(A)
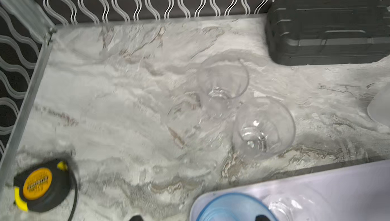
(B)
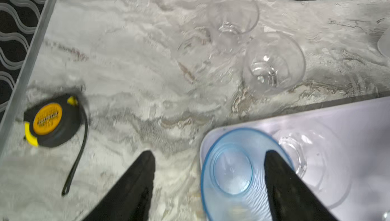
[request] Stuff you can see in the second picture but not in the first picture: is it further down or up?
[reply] Down
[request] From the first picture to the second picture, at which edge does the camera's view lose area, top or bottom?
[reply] Top
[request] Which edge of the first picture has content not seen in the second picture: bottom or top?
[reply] Top
